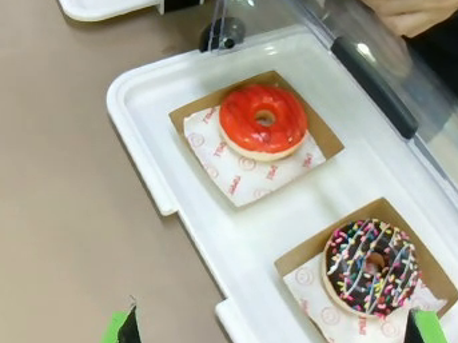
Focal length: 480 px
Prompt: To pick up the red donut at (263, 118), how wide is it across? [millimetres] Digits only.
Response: 93

